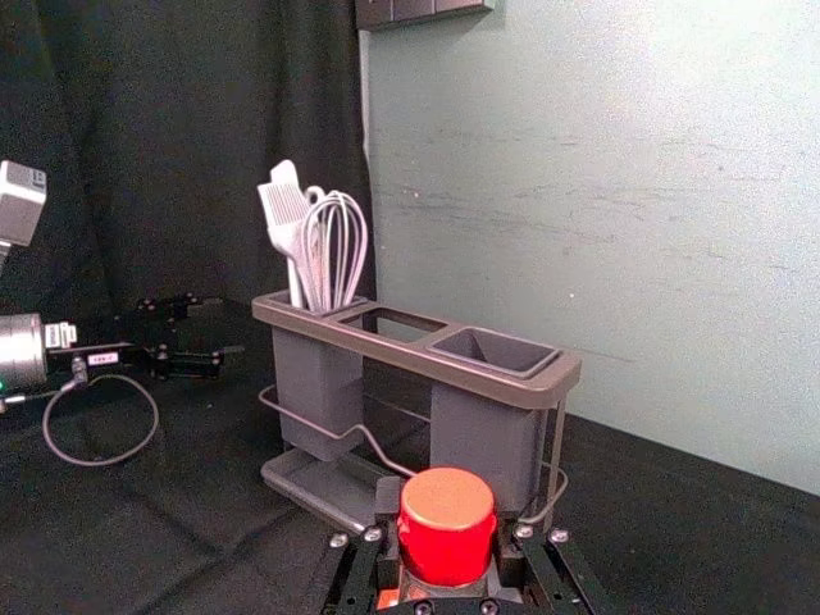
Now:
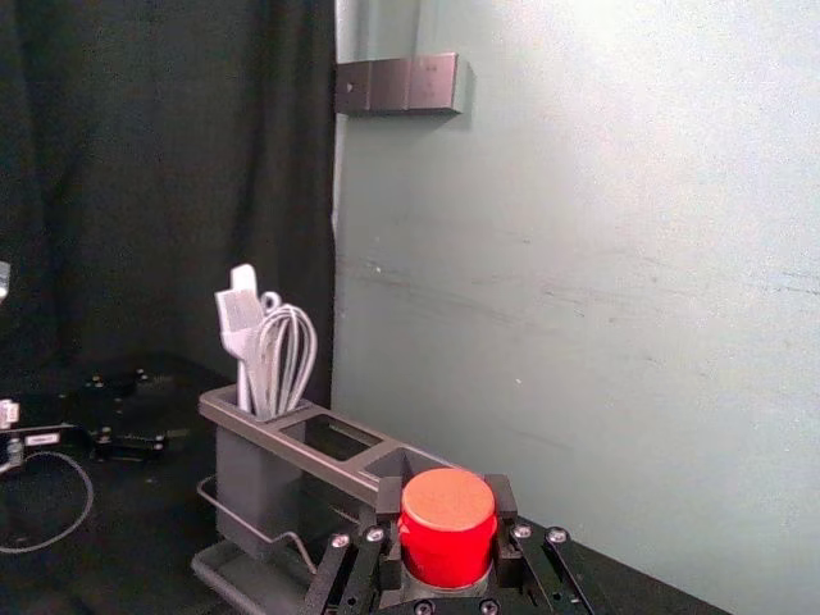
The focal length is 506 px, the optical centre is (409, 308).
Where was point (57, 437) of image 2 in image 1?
[116, 356]
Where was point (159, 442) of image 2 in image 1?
[216, 358]
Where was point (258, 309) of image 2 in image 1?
[303, 202]
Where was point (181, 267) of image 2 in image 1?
[217, 206]
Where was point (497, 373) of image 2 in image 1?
[549, 289]
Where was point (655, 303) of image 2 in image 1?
[721, 194]
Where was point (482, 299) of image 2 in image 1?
[528, 212]
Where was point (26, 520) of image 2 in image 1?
[99, 442]
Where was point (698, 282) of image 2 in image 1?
[772, 164]
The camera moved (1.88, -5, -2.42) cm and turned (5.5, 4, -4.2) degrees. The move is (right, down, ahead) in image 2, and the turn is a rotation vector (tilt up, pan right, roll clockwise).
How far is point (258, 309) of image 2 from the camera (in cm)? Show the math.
Match in image 1: (303, 202)
Lens distortion: small
Corrected for the turn = (303, 202) rotated by (-5.5, -4, 4.2) degrees = (274, 242)
Shift in y = 242 - 309 = -67 px
Pixels from centre = 242 - 308 = -66 px
Depth = (focal length · move down - pixels from centre · move ahead) / shift = (506 · (-5) - (-66) · (-2.42)) / (-67) = (-2530 - 159.72) / (-67) = -2689.72 / (-67) = 40.1 cm
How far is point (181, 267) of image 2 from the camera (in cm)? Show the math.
Match in image 1: (217, 206)
Lens distortion: small
Corrected for the turn = (217, 206) rotated by (-5.5, -4, 4.2) degrees = (185, 238)
Shift in y = 238 - 267 = -29 px
Pixels from centre = 238 - 308 = -70 px
Depth = (focal length · move down - pixels from centre · move ahead) / shift = (506 · (-5) - (-70) · (-2.42)) / (-29) = (-2530 - 169.4) / (-29) = -2699.4 / (-29) = 93.1 cm
